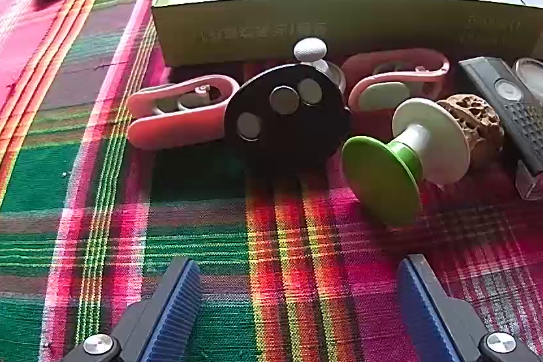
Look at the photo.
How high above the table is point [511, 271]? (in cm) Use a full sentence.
Point [511, 271] is 0.0 cm above the table.
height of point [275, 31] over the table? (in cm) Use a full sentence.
Relative to the table, the height of point [275, 31] is 1.9 cm.
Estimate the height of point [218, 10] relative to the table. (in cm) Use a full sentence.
Measured up from the table, point [218, 10] is at 3.3 cm.
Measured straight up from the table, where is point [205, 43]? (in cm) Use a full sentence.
Relative to the table, the height of point [205, 43] is 1.6 cm.
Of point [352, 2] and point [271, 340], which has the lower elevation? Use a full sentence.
The one that's lower is point [271, 340].
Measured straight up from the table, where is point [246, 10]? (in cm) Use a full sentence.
Point [246, 10] is 3.2 cm above the table.
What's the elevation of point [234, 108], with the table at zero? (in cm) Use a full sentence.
Measured up from the table, point [234, 108] is at 2.0 cm.
